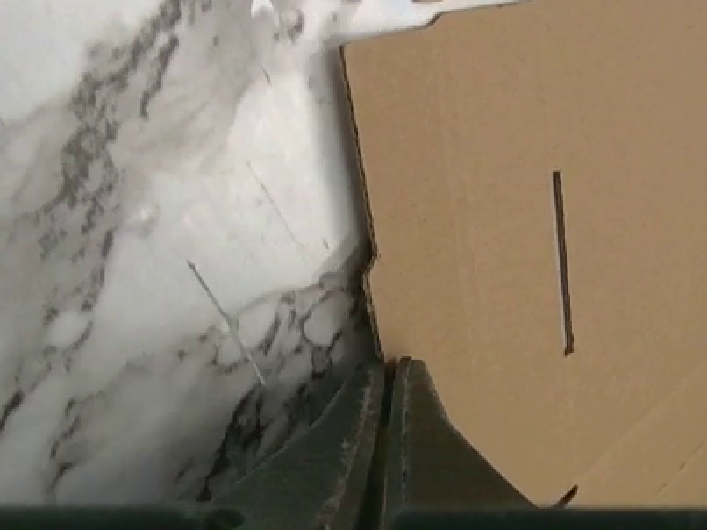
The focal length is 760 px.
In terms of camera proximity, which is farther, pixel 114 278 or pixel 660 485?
pixel 660 485

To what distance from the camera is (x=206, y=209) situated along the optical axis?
12.5 centimetres

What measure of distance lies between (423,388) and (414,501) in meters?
0.04

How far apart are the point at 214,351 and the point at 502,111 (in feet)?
0.27

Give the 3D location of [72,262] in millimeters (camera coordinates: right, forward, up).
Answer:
(-40, 112, 0)

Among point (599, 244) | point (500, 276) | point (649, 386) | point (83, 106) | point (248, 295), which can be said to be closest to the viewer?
point (83, 106)

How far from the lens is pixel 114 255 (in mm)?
116

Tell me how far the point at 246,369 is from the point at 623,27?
0.447 feet

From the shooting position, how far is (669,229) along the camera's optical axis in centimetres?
22.7

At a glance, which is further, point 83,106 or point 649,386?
point 649,386

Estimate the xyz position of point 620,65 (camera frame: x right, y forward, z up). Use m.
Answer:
(0.071, 0.197, 0.053)

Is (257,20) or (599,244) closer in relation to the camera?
(257,20)

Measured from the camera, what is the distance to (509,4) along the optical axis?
6.52 inches

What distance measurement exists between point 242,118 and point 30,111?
3.3cm

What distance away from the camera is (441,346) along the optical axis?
16.4 cm

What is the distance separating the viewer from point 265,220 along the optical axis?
0.435 feet

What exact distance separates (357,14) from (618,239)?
4.23 inches

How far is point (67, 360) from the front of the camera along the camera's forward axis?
114mm

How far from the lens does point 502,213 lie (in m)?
0.17

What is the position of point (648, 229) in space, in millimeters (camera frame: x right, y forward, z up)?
(88, 218, 11)

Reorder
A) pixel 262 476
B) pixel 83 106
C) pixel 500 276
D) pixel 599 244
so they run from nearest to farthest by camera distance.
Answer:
1. pixel 262 476
2. pixel 83 106
3. pixel 500 276
4. pixel 599 244

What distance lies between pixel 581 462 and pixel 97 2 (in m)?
0.17

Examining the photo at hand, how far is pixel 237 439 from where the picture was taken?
13.5 cm
